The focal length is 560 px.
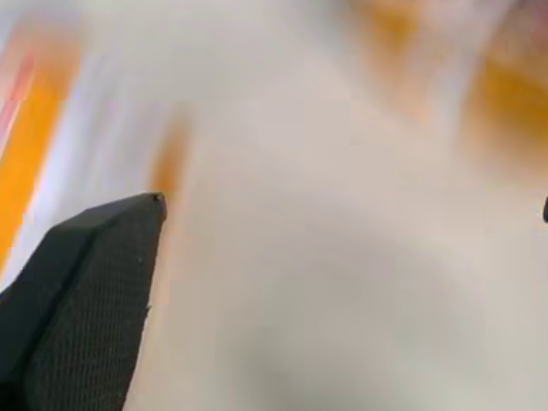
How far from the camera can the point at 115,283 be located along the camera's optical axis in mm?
81

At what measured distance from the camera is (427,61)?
0.998ft

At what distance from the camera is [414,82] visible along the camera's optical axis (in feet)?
1.07

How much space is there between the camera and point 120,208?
90 millimetres

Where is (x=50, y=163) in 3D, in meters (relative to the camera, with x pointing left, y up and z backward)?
(0.098, 0.019, -0.250)

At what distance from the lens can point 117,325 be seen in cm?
8.2

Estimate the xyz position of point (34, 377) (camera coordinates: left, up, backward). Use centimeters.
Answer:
(2.5, -1.8, -6.0)

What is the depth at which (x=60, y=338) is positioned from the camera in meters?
0.07

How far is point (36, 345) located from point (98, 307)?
0.01 metres

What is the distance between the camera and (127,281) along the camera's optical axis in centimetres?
8.6

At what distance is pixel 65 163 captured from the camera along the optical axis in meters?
0.25

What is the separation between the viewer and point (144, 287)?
0.10 m

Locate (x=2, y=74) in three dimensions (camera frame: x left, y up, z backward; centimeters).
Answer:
(13.6, 6.6, -28.2)
